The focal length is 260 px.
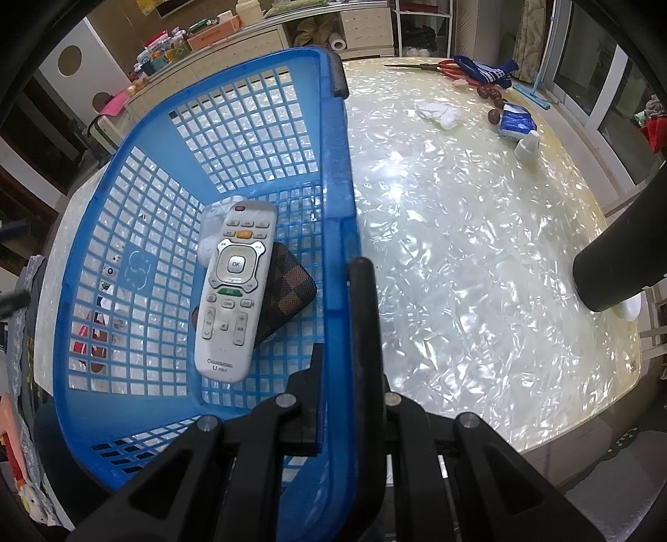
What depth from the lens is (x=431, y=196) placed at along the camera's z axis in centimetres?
21.8

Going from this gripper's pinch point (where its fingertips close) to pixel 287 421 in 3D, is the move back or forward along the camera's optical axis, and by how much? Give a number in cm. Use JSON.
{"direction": "back", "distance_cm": 5.9}

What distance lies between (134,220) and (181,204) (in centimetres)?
6.0

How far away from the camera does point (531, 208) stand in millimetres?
196

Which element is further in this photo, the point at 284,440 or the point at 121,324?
the point at 121,324

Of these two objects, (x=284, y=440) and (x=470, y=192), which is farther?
(x=470, y=192)

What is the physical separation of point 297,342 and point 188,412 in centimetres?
11.8

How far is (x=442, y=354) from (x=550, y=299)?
117mm

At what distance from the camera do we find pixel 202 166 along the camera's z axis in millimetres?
204

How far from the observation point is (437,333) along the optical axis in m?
0.18

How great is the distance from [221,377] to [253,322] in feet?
0.14

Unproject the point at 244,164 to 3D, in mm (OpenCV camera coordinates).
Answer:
(-89, -119, 219)

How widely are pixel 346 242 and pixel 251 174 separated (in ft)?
0.67

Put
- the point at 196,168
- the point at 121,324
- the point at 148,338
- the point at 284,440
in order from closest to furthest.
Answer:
the point at 284,440, the point at 121,324, the point at 148,338, the point at 196,168

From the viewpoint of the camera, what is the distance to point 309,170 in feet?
0.76

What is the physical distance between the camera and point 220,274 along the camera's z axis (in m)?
0.16

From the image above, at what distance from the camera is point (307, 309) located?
19.5cm

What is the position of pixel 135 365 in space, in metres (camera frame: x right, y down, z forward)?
(-0.143, 0.056, 0.136)

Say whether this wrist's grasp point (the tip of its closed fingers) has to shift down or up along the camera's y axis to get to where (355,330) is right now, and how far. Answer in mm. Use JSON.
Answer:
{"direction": "up", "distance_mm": 25}

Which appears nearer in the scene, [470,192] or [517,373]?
[517,373]

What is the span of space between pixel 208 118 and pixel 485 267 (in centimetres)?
27.1

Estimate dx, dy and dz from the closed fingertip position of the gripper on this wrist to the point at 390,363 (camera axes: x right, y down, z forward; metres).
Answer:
(0.040, 0.020, 0.051)

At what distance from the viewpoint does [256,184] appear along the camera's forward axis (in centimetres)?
24.0

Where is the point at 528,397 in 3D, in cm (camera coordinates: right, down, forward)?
(15.6, 8.9, 14.8)

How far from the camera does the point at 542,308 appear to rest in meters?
0.17

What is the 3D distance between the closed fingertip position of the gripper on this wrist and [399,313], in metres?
0.08

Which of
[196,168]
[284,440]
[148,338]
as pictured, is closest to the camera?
[284,440]
